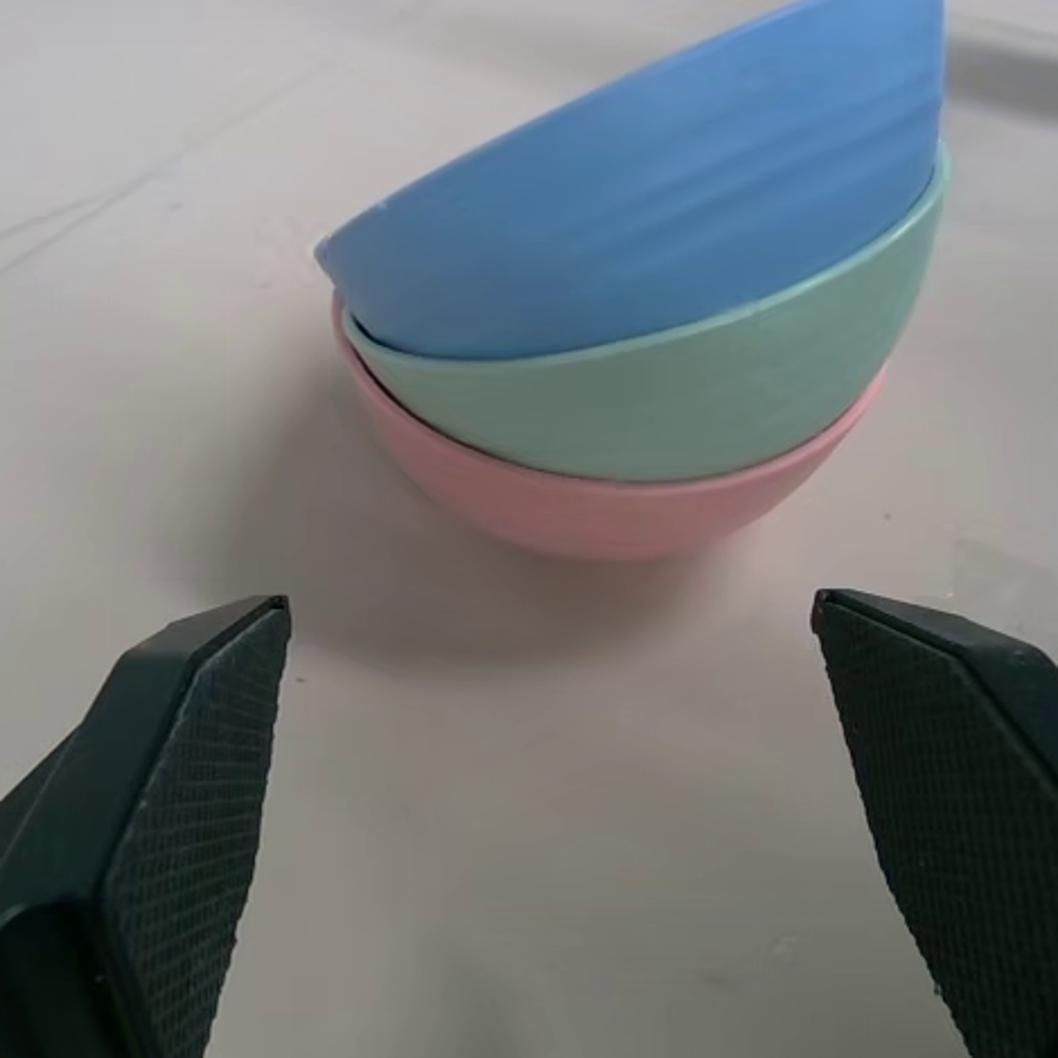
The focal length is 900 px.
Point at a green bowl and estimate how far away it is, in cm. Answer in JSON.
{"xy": [713, 395], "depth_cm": 14.1}
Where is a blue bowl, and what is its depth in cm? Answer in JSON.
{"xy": [729, 170], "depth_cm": 11.8}
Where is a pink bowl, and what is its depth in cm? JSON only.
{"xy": [544, 513], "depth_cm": 16.6}
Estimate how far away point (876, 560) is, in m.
0.208
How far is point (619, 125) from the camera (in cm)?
11.4
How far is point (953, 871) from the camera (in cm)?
7.4
